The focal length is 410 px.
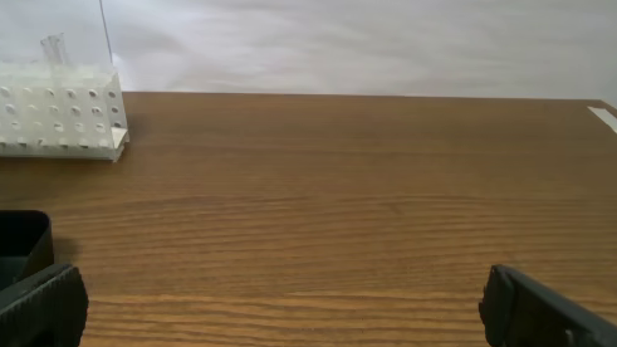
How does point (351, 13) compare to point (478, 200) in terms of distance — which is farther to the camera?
point (351, 13)

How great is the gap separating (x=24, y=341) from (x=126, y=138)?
434 millimetres

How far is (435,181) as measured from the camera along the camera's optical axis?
1.512 feet

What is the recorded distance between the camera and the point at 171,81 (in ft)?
1.984

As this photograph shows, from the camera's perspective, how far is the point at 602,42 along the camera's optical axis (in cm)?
64.8

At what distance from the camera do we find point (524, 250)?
379 mm

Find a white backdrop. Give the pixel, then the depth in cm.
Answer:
(386, 8), 58.3 cm

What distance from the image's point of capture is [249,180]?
436mm

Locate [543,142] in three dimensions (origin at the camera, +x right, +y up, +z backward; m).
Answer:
(0.308, 0.041, -0.559)

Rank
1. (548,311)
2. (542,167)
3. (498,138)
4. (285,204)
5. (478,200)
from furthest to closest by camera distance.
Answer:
(498,138)
(542,167)
(478,200)
(285,204)
(548,311)

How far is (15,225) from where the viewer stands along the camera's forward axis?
0.304 m

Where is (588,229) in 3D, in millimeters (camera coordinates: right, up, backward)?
(269, -54, -413)

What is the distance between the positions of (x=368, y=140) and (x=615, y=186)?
0.911 feet

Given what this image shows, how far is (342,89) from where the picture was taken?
0.647m

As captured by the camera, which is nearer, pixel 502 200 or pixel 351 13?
pixel 502 200

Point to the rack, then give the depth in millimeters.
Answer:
[25,108], 407 millimeters

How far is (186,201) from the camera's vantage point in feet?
1.302

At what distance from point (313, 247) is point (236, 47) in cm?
35.5

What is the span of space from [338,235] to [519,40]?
46.5 centimetres
